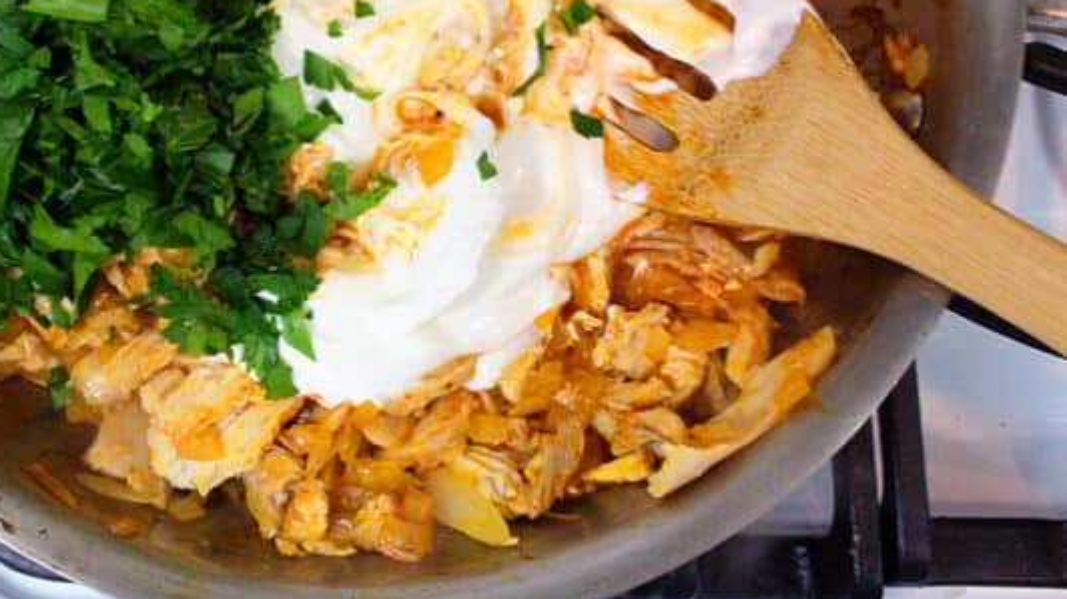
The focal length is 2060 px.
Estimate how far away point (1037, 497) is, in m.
0.574
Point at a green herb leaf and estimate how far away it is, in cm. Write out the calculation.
Pixel: (71, 1)
Edges: (27, 3), (111, 3)
Apparent span = 111 − 27 = 84 px
True span ≈ 2.0 cm
Distance = focal length × true span / apparent span = 2060 × 2.0 / 84 = 49.0 cm
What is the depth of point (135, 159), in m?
0.491
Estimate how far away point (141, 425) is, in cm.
53.8
